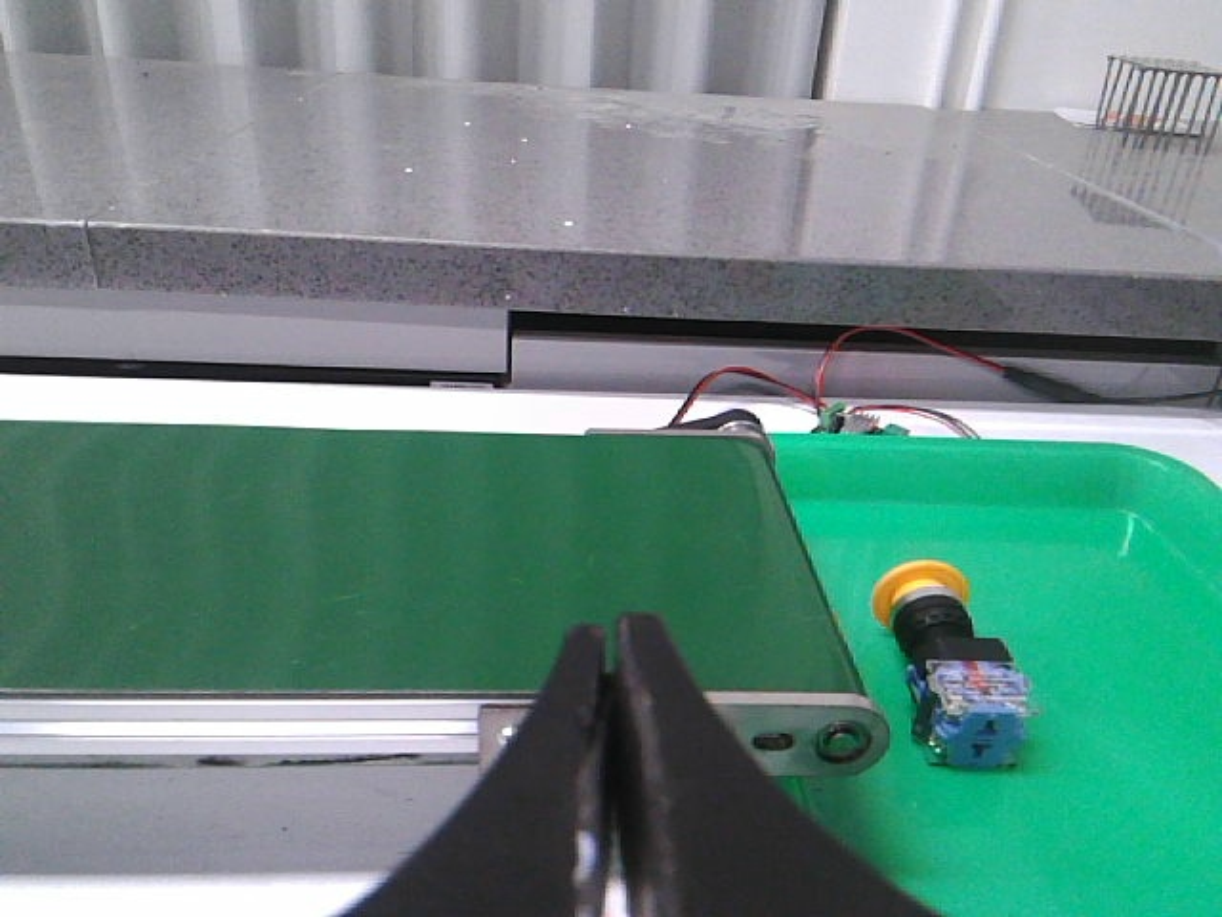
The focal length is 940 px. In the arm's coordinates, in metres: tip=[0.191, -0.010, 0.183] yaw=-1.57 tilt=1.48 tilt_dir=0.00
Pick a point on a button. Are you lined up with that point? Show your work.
Button: pixel (949, 661)
Where the gripper would land if lowered straight down: below the image
Gap right in the image ~ 0.119 m
Gap up in the image ~ 0.178 m
Image right, in the arm's axes = (cos(yaw), sin(yaw)) = (cos(-1.57), sin(-1.57)) = (0.001, -1.000)
Image up, in the arm's axes = (-sin(yaw), cos(yaw)) = (1.000, 0.001)
Move = gap right * image right + gap up * image up = 0.119 * (0.001, -1.000) + 0.178 * (1.000, 0.001) = (0.178, -0.119) m
Target = tip + move = (0.191, -0.010) + (0.178, -0.119) = (0.369, -0.129) m
Length of the move = sqrt(0.178**2 + (-0.119)**2) = 0.214 m
Lined up (within 0.02 m)? 0.214 >= 0.02, so no
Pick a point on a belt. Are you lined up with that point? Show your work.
Belt: pixel (384, 553)
Where the gripper would land if lowered straight down: below the image
Gap right in the image ~ -0.077 m
Gap up in the image ~ 0.176 m
Image right, in the arm's axes = (cos(yaw), sin(yaw)) = (cos(-1.57), sin(-1.57)) = (0.001, -1.000)
Image up, in the arm's axes = (-sin(yaw), cos(yaw)) = (1.000, 0.001)
Move = gap right * image right + gap up * image up = -0.077 * (0.001, -1.000) + 0.176 * (1.000, 0.001) = (0.176, 0.077) m
Target = tip + move = (0.191, -0.010) + (0.176, 0.077) = (0.367, 0.067) m
Length of the move = sqrt(0.176**2 + 0.077**2) = 0.192 m
Lined up (within 0.02 m)? 0.192 >= 0.02, so no
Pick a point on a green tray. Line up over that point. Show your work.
Green tray: pixel (1127, 767)
Where the gripper would land if lowered straight down: below the image
Gap right in the image ~ 0.181 m
Gap up in the image ~ 0.161 m
Image right, in the arm's axes = (cos(yaw), sin(yaw)) = (cos(-1.57), sin(-1.57)) = (0.001, -1.000)
Image up, in the arm's axes = (-sin(yaw), cos(yaw)) = (1.000, 0.001)
Move = gap right * image right + gap up * image up = 0.181 * (0.001, -1.000) + 0.161 * (1.000, 0.001) = (0.161, -0.181) m
Target = tip + move = (0.191, -0.010) + (0.161, -0.181) = (0.352, -0.191) m
Length of the move = sqrt(0.161**2 + (-0.181)**2) = 0.242 m
Lined up before moving (within 0.02 m)? 0.242 >= 0.02, so no
